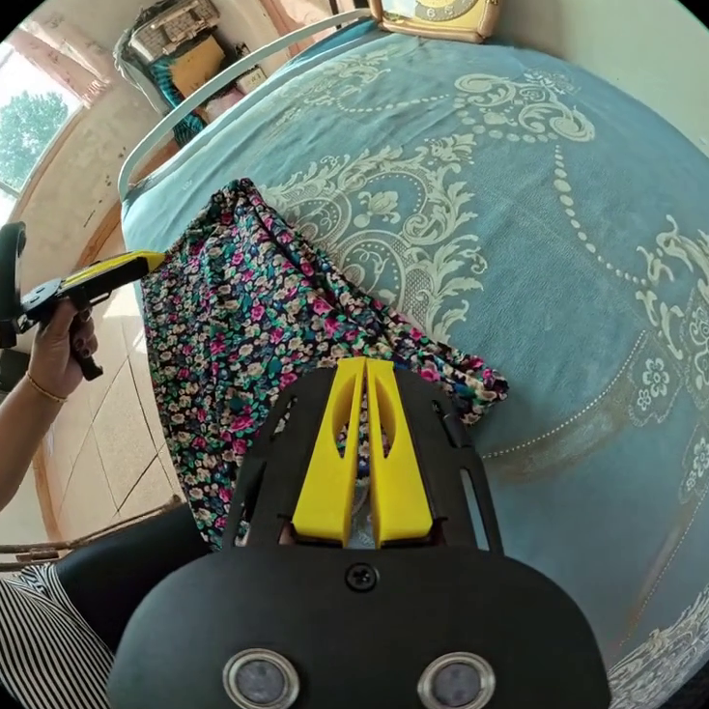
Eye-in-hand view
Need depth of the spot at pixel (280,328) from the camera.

8.8 in

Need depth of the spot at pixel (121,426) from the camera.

42.7 in

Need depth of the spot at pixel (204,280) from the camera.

10.5 in

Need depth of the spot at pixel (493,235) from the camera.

8.3 in

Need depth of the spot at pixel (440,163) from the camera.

9.7 in

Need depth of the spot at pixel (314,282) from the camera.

8.7 in

